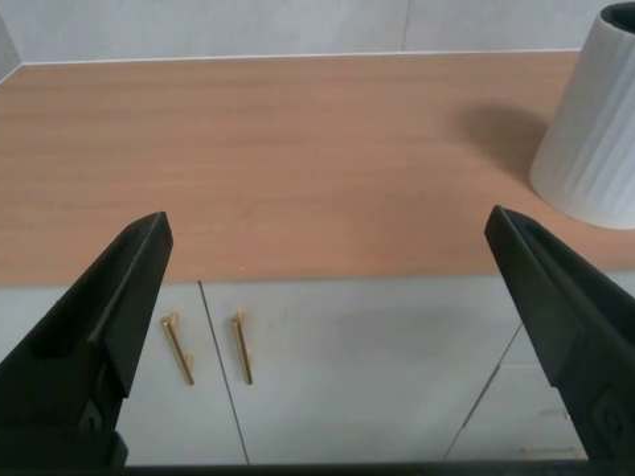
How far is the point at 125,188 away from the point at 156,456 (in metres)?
0.60

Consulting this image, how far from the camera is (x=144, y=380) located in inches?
23.40

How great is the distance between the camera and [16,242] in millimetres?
439

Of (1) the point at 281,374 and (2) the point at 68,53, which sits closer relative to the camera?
(1) the point at 281,374

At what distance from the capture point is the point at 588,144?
1.419 ft

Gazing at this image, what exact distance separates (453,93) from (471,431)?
1.971 feet

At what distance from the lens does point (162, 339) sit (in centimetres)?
51.1

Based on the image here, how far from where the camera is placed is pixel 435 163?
1.824 ft

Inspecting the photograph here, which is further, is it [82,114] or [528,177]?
[82,114]

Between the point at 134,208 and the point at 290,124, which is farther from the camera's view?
the point at 290,124

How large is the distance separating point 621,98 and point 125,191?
1.691ft

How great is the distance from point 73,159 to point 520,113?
64.1cm

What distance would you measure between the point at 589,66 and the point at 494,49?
49.3 cm

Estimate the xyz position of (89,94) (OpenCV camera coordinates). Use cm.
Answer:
(-38.3, -24.0, 70.5)

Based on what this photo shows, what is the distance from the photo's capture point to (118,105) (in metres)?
0.68

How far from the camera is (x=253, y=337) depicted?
52.0 centimetres

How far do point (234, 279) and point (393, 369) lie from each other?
0.29m

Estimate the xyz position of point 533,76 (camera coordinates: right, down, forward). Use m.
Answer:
(0.376, -0.283, 0.772)

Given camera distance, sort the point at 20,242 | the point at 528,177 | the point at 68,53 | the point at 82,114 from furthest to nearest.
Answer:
the point at 68,53, the point at 82,114, the point at 528,177, the point at 20,242

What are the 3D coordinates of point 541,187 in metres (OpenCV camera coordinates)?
(0.253, -0.058, 0.502)

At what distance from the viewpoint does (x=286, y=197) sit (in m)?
0.50

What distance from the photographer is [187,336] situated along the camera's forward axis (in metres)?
0.51

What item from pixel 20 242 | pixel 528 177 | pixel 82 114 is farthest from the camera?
pixel 82 114
